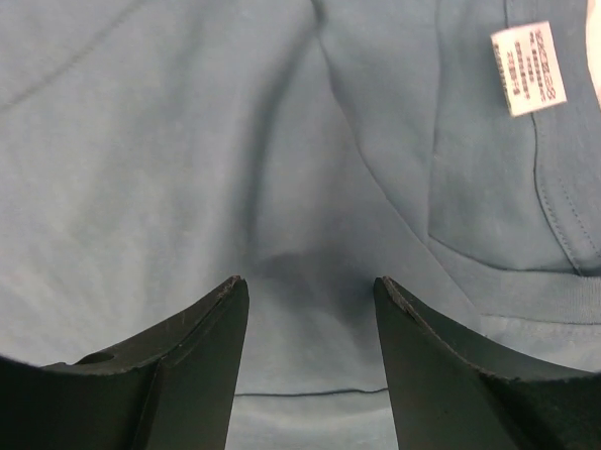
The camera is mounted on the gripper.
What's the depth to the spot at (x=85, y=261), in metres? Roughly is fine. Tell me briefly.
In this image, the depth of the spot at (x=85, y=261) is roughly 0.18 metres.

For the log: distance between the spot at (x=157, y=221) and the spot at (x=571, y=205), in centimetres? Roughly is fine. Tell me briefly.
The estimated distance from the spot at (x=571, y=205) to the spot at (x=157, y=221) is 16 centimetres.

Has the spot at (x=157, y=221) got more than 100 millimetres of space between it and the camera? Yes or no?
Yes

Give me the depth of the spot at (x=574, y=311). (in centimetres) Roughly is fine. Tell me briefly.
The spot at (x=574, y=311) sits 16 centimetres from the camera.

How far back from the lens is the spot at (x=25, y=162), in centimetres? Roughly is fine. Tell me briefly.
In camera coordinates, the spot at (x=25, y=162) has a depth of 17 centimetres.

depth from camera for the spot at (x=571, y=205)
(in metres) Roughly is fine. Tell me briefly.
Relative to the camera, the spot at (x=571, y=205) sits at a depth of 0.15 metres.

